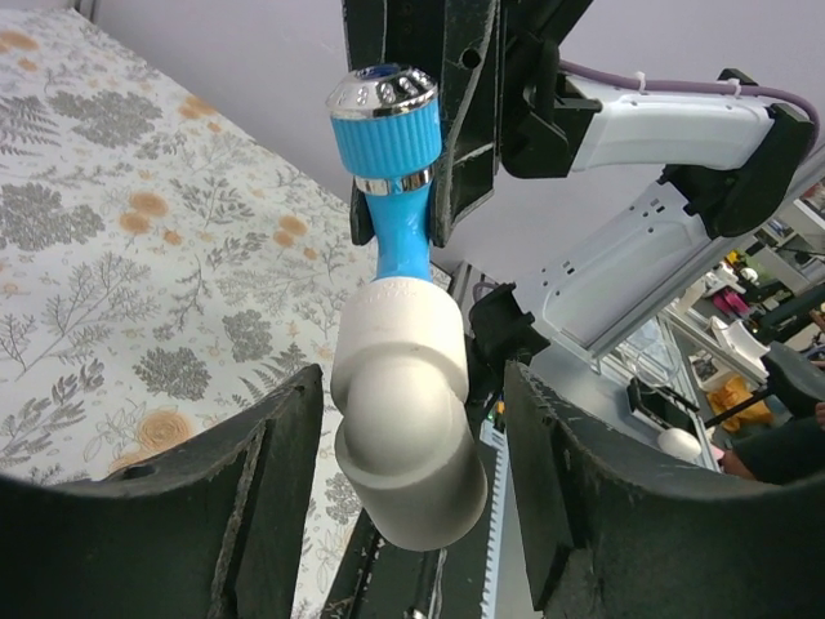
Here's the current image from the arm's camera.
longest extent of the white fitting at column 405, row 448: 7.3 centimetres.
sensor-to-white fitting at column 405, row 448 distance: 11.4 centimetres.
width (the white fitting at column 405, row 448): 3.0 centimetres.
